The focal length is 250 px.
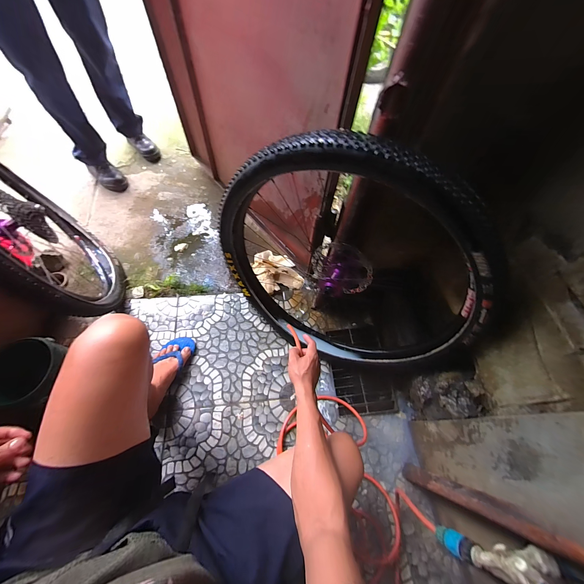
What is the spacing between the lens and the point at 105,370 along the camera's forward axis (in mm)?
393

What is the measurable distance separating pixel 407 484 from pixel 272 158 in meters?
0.942

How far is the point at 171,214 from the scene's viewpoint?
121.5 centimetres

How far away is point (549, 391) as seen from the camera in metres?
0.471

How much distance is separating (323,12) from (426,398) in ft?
2.875

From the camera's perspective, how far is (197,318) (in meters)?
0.927

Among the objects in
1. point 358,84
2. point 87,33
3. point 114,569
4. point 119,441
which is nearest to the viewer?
point 114,569

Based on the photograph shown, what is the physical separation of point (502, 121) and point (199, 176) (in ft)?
4.105

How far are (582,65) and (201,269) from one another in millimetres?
1119

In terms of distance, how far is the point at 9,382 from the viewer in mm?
647

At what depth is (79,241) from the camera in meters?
1.027

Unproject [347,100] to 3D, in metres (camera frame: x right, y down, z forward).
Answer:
(0.105, -0.363, 0.479)

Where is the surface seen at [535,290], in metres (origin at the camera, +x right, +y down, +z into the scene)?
(0.462, -0.004, 0.479)

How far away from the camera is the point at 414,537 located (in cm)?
69.8

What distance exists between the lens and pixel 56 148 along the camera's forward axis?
1505 millimetres

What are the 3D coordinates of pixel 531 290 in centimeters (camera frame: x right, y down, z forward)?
(46.0, -0.2, 48.5)

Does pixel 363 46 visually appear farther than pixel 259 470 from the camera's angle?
No

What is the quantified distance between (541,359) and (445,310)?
0.217 metres

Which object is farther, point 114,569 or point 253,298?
point 253,298

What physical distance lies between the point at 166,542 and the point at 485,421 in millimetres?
617

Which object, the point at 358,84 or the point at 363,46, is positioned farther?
the point at 358,84

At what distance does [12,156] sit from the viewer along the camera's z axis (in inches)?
50.52

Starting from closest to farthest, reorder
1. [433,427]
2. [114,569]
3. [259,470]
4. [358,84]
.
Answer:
[114,569], [358,84], [259,470], [433,427]
